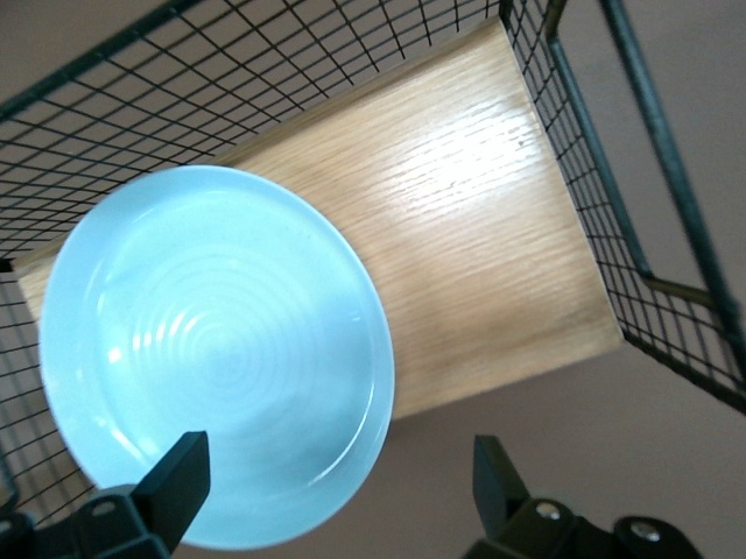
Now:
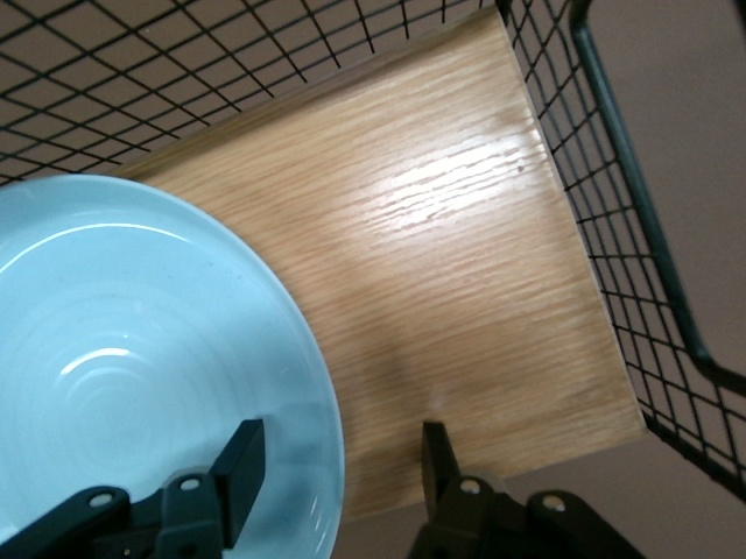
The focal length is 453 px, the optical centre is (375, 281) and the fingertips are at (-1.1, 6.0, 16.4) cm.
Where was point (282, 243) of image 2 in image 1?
[340, 210]
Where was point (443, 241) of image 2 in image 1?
[463, 202]
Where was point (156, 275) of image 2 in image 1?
[246, 238]
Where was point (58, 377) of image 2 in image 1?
[177, 319]
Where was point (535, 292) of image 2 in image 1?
[535, 238]
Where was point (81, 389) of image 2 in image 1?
[194, 327]
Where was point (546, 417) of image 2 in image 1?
[545, 333]
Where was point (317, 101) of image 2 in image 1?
[362, 99]
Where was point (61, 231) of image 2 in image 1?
[173, 209]
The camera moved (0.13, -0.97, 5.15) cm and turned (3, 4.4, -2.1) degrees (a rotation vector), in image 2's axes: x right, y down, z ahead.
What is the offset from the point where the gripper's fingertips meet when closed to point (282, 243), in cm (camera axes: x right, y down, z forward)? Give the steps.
Match in image 1: (340, 210)
Lens distortion: small
With the camera's turn undone = (340, 210) rotated by (-3, -4.4, 2.1) degrees = (307, 232)
Parallax in x = 307 - 282 = 25 px
Pixels from centre = 307 - 375 = -68 px
Depth = (focal length × move right - pixels from centre × move ahead) / parallax = (453 × 0.13 - (-68) × 5.15) / 25 = (58.89 - (-350.2)) / 25 = 409.09 / 25 = 16.4 cm
Right of the camera = (x - centre x) × depth / focal length = (282 - 375) × 16.4 / 453 = -3.4 cm
Down from the camera = (y - centre y) × depth / focal length = (243 - 281) × 16.4 / 453 = -1.4 cm
Offset = (right, down, depth) - fingertips = (-3.4, -1.4, 16.4) - (-1.1, 6.0, 16.4) = (-2.3, -7.4, 0.0) cm
Between the fingers? no
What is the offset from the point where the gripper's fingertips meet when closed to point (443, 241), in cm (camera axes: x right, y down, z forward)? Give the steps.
Match in image 1: (463, 202)
Lens distortion: small
With the camera's turn undone = (463, 202) rotated by (-3, -4.4, 2.1) degrees = (429, 230)
Parallax in x = 429 - 443 = -14 px
Pixels from centre = 429 - 375 = 54 px
Depth = (focal length × move right - pixels from centre × move ahead) / parallax = (453 × 0.13 - 54 × 5.15) / (-14) = (58.89 - 278.1) / (-14) = -219.21 / (-14) = 15.7 cm
Right of the camera = (x - centre x) × depth / focal length = (443 - 375) × 15.7 / 453 = 2.4 cm
Down from the camera = (y - centre y) × depth / focal length = (241 - 281) × 15.7 / 453 = -1.4 cm
Offset = (right, down, depth) - fingertips = (2.4, -1.4, 15.7) - (-1.1, 6.0, 16.4) = (3.5, -7.4, -0.7) cm
Between the fingers? no
